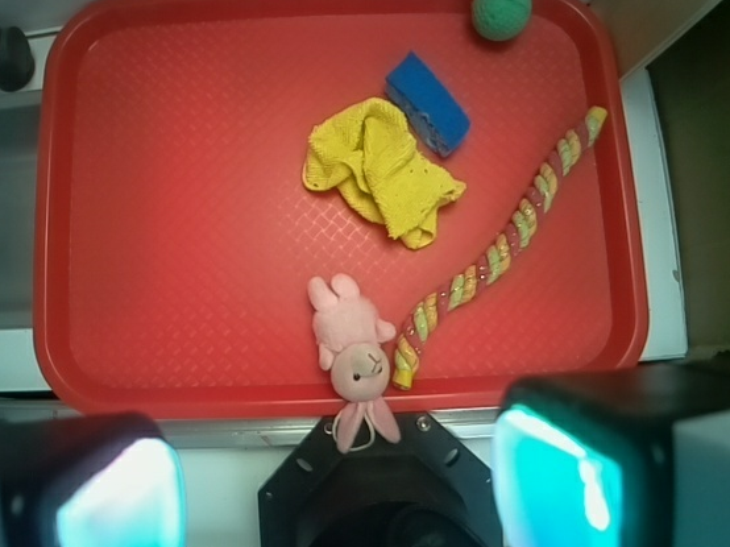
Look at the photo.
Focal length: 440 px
Q1. depth of the blue sponge at x=428, y=102
Answer in millimetres. No need to be exact.
A1. Approximately 290 millimeters.

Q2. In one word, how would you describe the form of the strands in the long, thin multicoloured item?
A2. Twisted

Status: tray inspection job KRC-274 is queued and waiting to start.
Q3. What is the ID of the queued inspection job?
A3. The queued inspection job is KRC-274.

Q4. Find the distance between the green ball at x=501, y=9 and the camera. Answer in millimetres. No need to be exact.
A4. Approximately 285 millimeters.

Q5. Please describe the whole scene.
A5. A red tray seen from above holds a crumpled yellow cloth, a blue sponge-like block, a green ball, a long multicoloured rope-like item and a pink plush animal. The plush's ears hang over the tray's lower edge. Parts of the gripper are visible along the bottom of the view.

Q6. Between the yellow knitted cloth at x=377, y=170 and point x=257, y=58, what's closest to the camera?
A6. The yellow knitted cloth at x=377, y=170.

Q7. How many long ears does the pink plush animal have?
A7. Two ears

Q8. Of the pink plush animal toy at x=353, y=348 and the red tray at x=206, y=230, which one is farther from the camera?
A8. The red tray.

